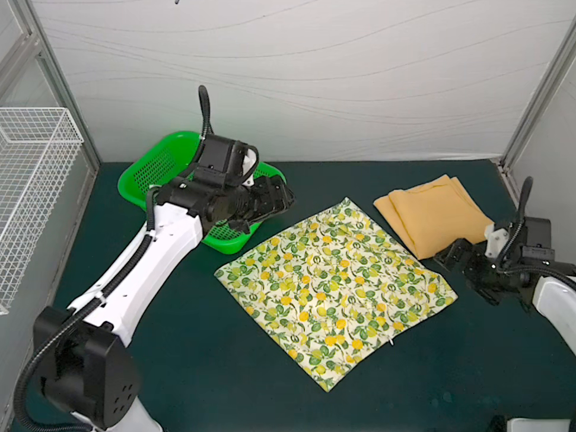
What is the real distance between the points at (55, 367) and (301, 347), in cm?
52.7
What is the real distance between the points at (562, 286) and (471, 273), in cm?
21.4
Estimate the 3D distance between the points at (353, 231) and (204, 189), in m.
0.572
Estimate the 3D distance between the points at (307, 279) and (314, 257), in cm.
6.4
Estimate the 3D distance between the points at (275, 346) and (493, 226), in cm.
50.1
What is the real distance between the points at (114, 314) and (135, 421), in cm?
21.0
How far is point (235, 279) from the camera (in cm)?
99.0
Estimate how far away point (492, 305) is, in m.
0.835
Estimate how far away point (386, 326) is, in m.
0.924
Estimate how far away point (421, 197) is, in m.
1.141
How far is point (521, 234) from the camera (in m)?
0.711
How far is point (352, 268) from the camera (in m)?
1.011
